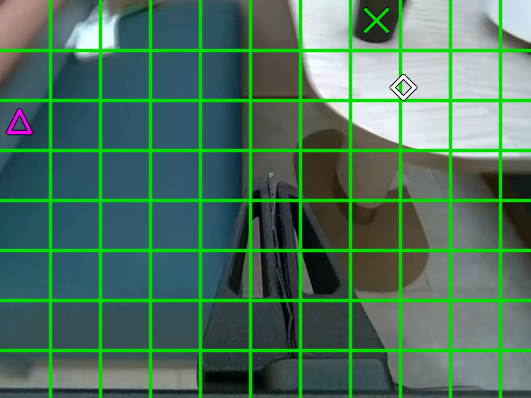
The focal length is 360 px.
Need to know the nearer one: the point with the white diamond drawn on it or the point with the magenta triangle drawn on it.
the point with the white diamond drawn on it

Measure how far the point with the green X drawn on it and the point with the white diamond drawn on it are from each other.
11.3 cm

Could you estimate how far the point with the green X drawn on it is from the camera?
48.4 cm

